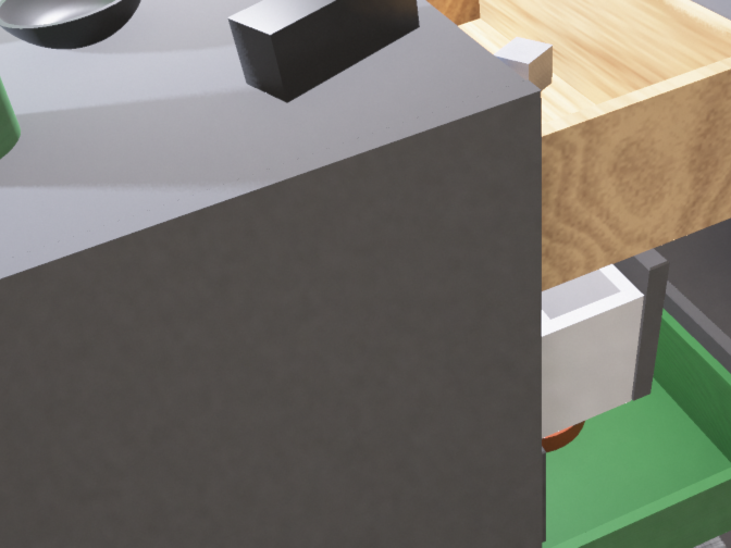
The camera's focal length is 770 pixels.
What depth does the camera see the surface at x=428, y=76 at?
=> Somewhere near 30.6 centimeters.
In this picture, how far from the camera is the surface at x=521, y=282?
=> The depth is 34.4 centimeters.
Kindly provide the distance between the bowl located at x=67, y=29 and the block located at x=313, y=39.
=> Approximately 13.2 centimeters.
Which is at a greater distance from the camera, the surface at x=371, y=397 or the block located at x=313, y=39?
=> The surface at x=371, y=397 is farther.
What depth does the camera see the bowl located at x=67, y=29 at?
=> 35.7 centimeters.
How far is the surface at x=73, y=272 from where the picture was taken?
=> About 25.9 centimeters from the camera.
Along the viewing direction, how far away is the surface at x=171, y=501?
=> 34.8 centimeters or so.
